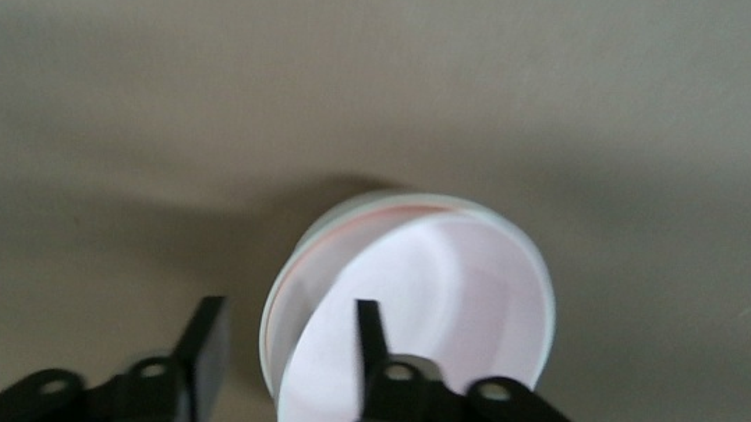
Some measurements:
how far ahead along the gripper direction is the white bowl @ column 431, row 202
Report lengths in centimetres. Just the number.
4

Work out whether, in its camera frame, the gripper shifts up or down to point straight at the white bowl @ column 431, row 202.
up

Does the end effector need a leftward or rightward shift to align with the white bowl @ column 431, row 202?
right

